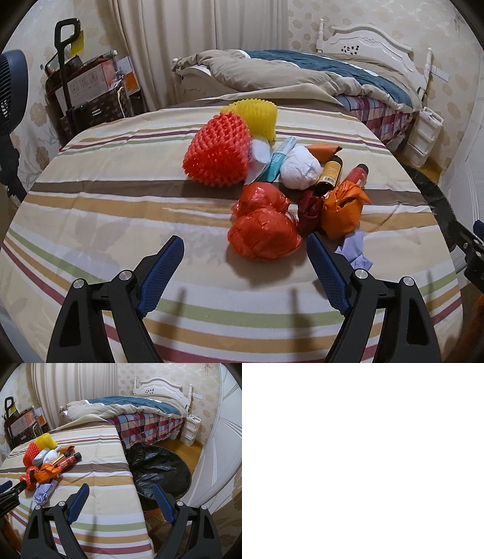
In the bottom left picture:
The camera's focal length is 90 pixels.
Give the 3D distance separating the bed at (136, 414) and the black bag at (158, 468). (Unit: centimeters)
47.1 cm.
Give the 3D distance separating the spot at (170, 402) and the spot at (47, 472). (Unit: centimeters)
183.6 cm.
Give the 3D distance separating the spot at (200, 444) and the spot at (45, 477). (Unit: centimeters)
231.8 cm.
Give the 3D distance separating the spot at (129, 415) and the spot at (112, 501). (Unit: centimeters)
61.1 cm.
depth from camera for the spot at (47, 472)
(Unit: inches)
5.9 in.
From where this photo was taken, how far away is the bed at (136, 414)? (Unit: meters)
0.652 m.
